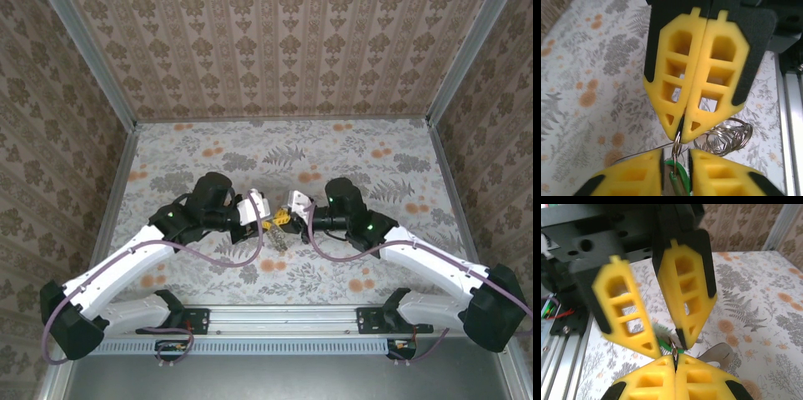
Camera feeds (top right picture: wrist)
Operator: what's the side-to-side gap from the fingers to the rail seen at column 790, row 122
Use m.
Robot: right by 0.223
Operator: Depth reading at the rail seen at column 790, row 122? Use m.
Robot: 0.302
